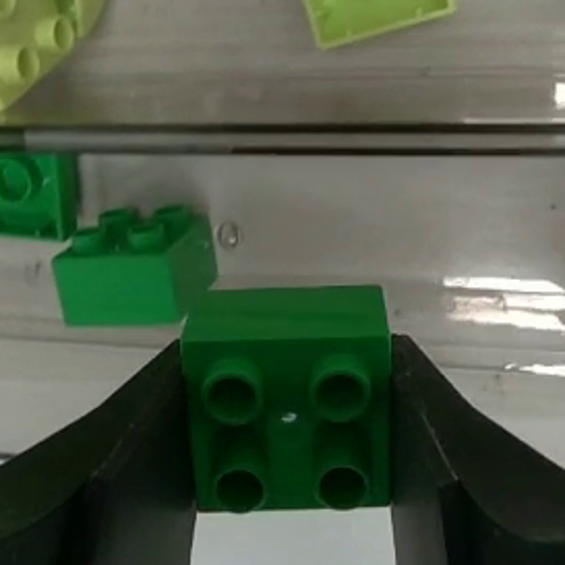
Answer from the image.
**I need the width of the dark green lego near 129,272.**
Something like 42 millimeters.

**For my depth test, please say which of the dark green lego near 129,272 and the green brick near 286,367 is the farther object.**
That's the dark green lego.

